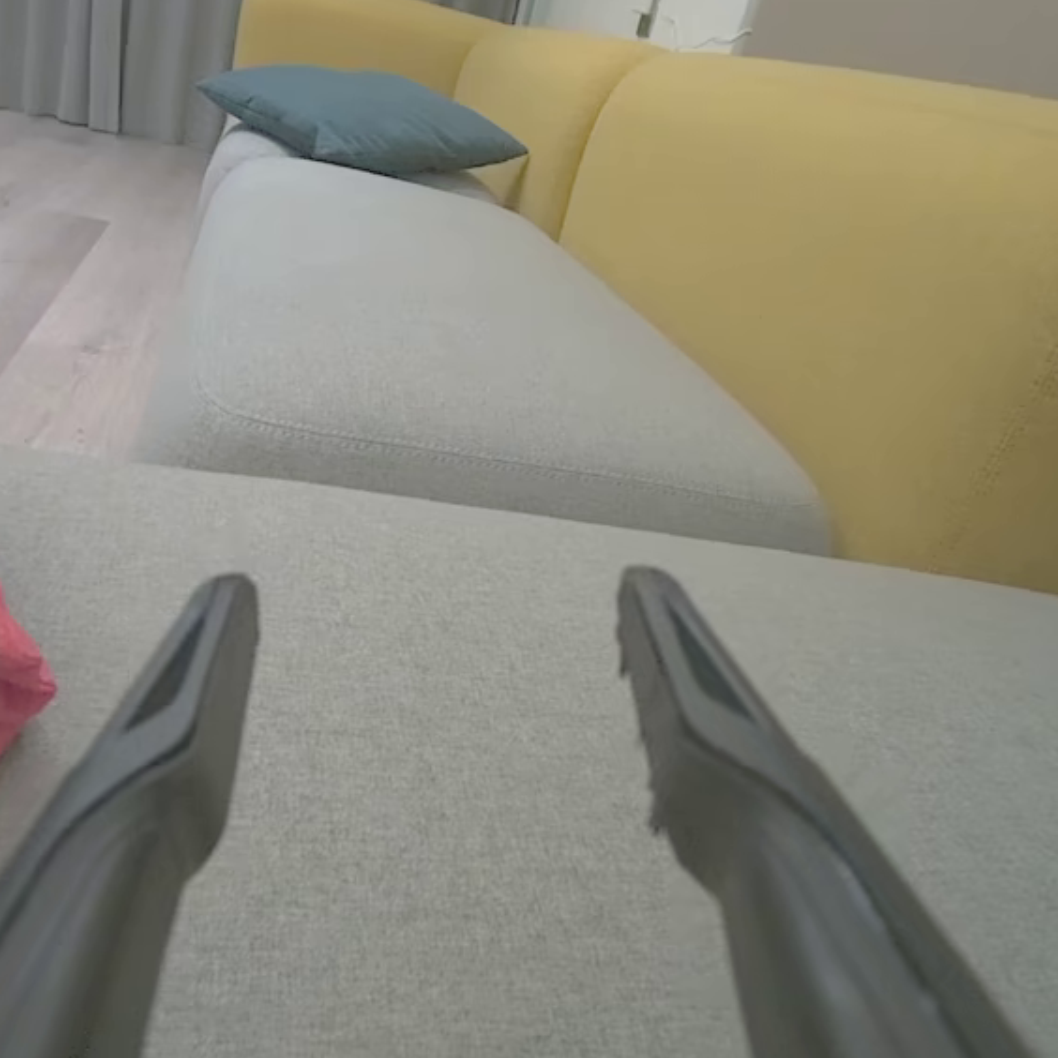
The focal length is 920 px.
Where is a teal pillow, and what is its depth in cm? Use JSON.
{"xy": [359, 117], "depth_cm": 163.8}
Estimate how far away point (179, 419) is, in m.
0.662
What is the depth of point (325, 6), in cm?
260.5
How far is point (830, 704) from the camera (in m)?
0.383
